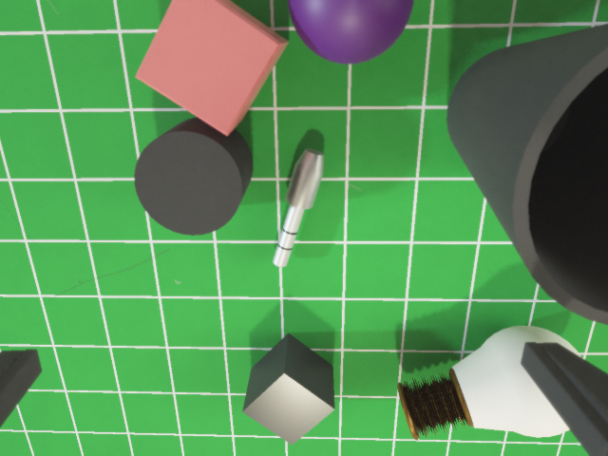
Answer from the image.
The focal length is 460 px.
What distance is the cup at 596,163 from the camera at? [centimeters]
15.6
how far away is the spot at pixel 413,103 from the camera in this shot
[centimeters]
17.9
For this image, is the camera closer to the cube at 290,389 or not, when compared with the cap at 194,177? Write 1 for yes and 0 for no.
0
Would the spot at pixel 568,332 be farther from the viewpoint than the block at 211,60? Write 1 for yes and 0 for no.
1
